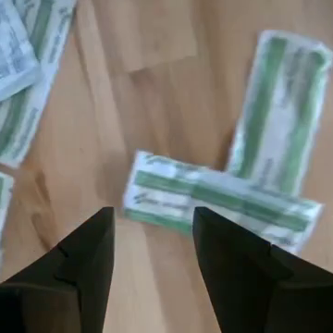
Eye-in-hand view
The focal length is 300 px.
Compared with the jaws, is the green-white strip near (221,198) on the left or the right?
Right.
